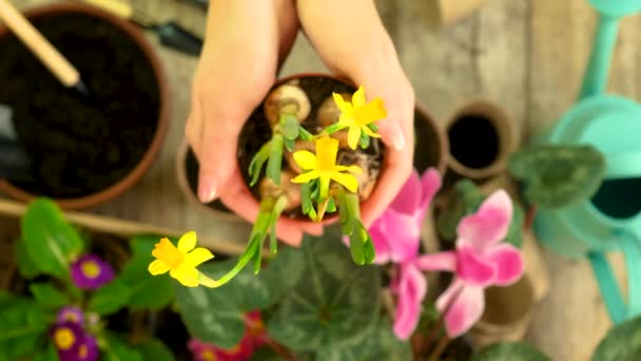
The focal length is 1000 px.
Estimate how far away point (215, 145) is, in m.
0.673
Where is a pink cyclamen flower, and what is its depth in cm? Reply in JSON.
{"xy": [476, 263], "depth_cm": 68.8}
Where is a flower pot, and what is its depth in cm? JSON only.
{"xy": [313, 126], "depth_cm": 65.9}
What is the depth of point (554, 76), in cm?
100.1
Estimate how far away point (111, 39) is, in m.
0.890
